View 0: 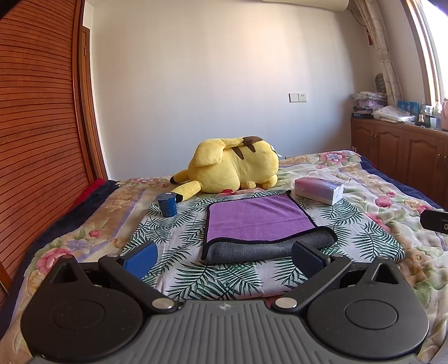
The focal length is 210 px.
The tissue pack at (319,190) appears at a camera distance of 62 cm.
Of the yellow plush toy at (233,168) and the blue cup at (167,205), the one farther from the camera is the yellow plush toy.
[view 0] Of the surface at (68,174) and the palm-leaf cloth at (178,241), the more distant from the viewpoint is the surface at (68,174).
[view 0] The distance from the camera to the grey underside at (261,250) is 42 cm.
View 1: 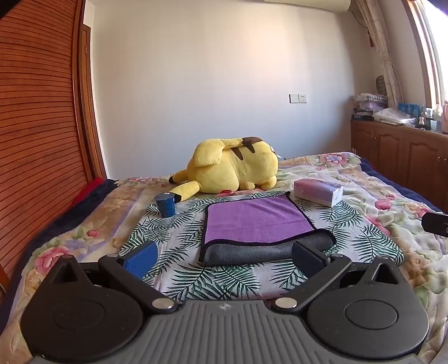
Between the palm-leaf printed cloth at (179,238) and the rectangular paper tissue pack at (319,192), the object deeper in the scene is the rectangular paper tissue pack.
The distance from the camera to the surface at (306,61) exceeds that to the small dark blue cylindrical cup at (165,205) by 92 cm.
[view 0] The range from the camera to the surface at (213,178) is 82 cm.
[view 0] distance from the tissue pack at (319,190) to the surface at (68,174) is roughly 99 cm
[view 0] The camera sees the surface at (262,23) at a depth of 142 cm.
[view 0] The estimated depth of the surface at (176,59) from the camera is 153 cm.
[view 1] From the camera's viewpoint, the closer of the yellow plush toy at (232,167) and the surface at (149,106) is the yellow plush toy at (232,167).
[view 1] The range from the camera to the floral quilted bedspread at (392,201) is 59 cm.
